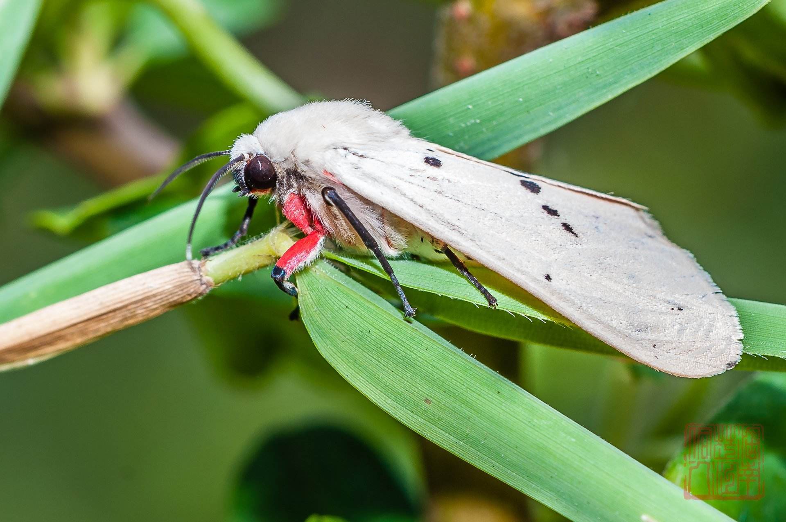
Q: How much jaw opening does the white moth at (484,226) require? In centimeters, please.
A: 0.7cm
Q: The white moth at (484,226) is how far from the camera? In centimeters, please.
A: 3.6cm
